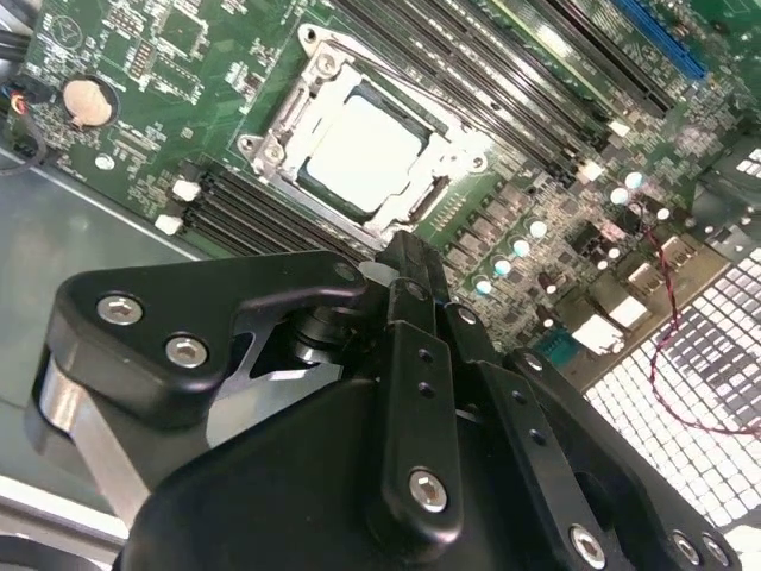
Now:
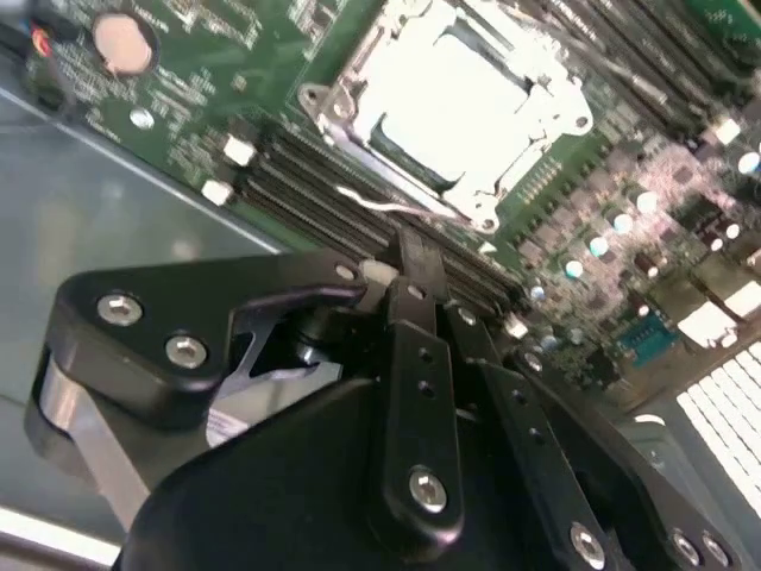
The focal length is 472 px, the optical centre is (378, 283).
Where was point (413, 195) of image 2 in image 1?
[339, 225]
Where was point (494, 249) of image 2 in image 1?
hidden
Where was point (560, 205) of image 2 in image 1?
[467, 232]
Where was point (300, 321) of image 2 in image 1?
on the gripper
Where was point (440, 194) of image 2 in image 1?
[361, 224]
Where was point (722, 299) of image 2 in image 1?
[608, 312]
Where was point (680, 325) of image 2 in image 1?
[574, 335]
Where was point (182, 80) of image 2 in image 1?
[138, 130]
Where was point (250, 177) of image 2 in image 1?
[197, 211]
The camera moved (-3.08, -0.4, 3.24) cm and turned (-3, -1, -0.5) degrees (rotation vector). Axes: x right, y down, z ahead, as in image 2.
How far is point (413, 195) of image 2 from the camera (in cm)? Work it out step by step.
Match in image 1: (339, 225)
Lens distortion: small
Corrected for the turn = (339, 225) rotated by (3, 1, 0.5) degrees = (348, 200)
Shift in x = 348 − 413 = -65 px
Pixels from centre = 348 − 378 = -30 px
Depth = (focal length × move right − pixels from centre × move ahead) / shift = (472 × (-3.08) − (-30) × 3.24) / (-65) = (-1453.76 − (-97.2)) / (-65) = -1356.56 / (-65) = 20.9 cm
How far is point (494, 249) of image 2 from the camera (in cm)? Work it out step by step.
Match in image 1: hidden, so can't triangulate
Estimated depth ≈ 22.5 cm
